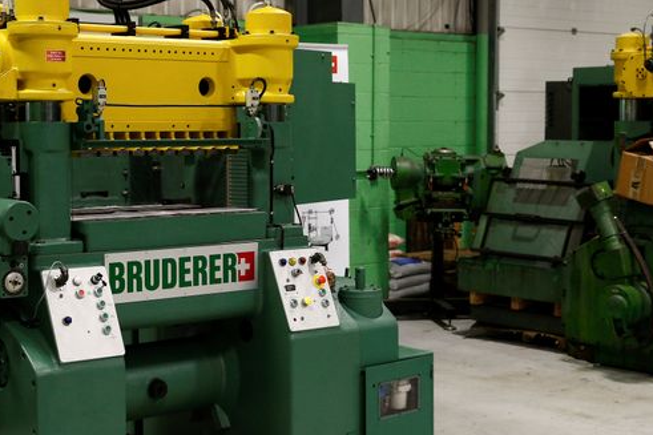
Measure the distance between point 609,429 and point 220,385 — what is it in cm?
206

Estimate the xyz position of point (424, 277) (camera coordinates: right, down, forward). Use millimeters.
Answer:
(779, 474, 9022)

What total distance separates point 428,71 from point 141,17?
3264mm

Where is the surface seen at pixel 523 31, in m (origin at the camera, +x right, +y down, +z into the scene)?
(1.77, -1.68, 10.25)

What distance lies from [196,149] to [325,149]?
75 centimetres

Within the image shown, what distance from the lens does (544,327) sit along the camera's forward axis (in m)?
7.56

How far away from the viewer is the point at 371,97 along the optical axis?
877 centimetres

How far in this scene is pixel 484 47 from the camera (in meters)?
10.0

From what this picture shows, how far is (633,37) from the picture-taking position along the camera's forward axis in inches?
265

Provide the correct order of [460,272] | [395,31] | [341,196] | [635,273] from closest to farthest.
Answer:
[341,196]
[635,273]
[460,272]
[395,31]

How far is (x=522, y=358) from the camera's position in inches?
286

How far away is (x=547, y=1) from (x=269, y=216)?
6.33 m

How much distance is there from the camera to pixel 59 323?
3.95 metres

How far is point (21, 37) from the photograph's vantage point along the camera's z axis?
13.4 ft

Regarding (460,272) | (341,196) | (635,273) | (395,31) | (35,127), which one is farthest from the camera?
(395,31)

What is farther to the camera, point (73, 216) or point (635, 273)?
point (635, 273)

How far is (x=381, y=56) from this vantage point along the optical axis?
8.78m

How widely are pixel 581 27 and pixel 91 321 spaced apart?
771 centimetres

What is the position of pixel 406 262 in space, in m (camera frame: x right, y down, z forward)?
(0.63, 0.36, 8.99)

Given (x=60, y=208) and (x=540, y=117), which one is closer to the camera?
(x=60, y=208)

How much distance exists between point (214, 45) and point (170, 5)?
150 inches

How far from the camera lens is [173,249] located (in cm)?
439
